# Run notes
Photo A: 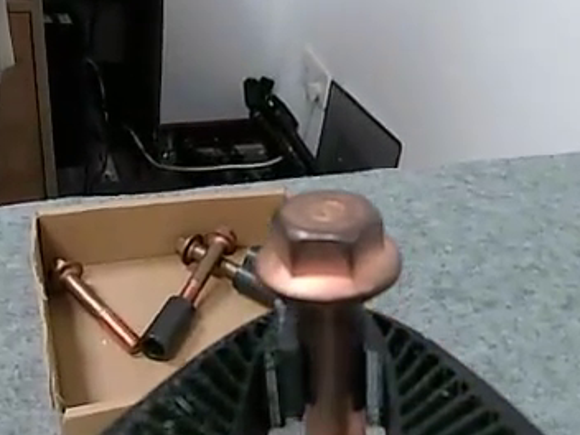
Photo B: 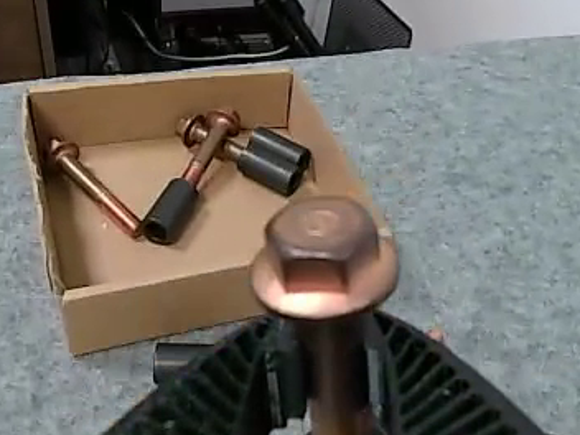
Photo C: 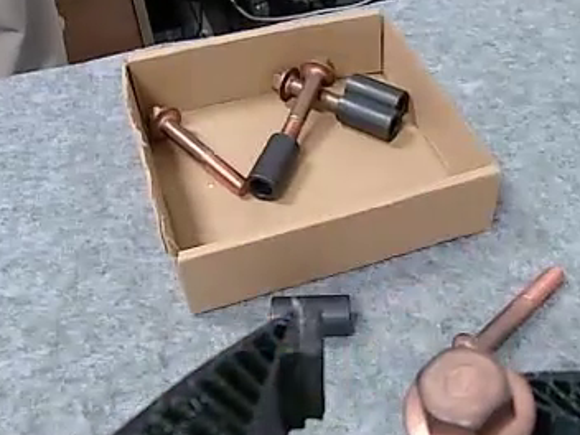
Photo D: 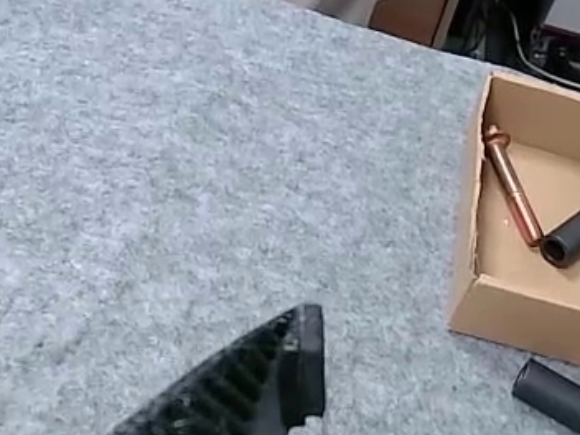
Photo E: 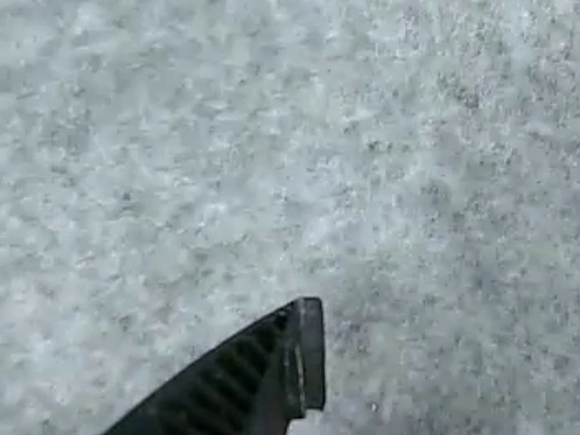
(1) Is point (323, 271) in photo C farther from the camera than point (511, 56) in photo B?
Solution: no
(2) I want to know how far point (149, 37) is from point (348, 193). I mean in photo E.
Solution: 2.0 inches
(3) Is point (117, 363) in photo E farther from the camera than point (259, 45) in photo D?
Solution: no
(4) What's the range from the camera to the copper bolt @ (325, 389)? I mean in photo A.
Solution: 4.9 inches
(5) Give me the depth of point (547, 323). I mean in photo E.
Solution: 7.0 inches
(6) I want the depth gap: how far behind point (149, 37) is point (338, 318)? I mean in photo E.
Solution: 0.9 inches
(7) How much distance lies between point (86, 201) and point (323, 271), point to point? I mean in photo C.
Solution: 6.2 inches
